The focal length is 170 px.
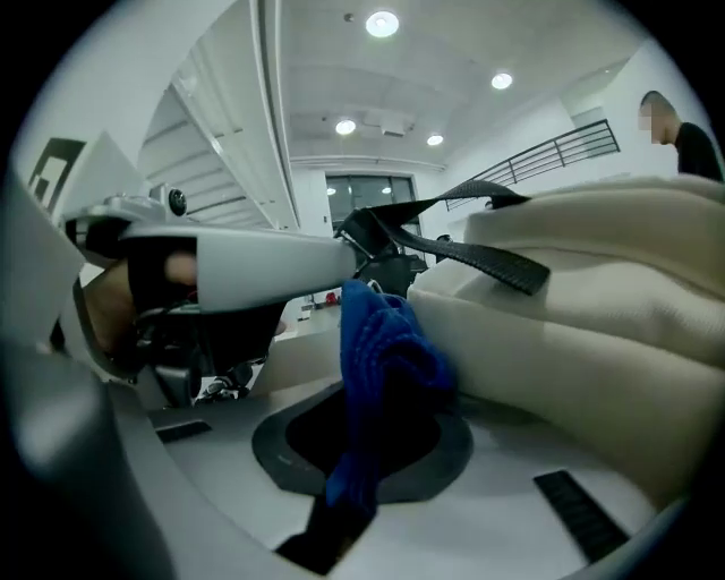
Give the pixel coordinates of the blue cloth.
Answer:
(385, 351)

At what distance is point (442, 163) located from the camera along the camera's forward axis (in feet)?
18.77

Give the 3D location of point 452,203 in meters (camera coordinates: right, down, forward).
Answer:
(3.347, -3.462, 5.851)

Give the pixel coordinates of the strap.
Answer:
(453, 255)

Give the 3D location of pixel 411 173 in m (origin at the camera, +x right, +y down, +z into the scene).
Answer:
(1.719, -4.540, 5.707)

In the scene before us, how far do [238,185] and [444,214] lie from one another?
278.09 inches

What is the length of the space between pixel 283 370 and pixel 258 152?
7.296 ft

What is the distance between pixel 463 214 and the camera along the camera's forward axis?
5493mm

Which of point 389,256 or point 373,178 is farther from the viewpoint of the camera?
point 373,178

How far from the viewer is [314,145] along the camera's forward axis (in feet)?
14.05

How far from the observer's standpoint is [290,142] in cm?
393.3

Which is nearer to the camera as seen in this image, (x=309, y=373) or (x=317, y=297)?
(x=309, y=373)

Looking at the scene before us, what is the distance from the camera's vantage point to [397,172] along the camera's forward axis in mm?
5584

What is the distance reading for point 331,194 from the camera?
535.2 cm

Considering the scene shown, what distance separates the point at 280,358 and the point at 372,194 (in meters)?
6.55

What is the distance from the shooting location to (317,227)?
16.669 ft

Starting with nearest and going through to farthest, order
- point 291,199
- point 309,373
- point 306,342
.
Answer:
point 309,373 → point 306,342 → point 291,199

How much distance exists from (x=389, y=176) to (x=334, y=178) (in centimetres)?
209.1

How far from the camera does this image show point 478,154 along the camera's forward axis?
417.5cm

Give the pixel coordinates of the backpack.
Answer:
(588, 296)
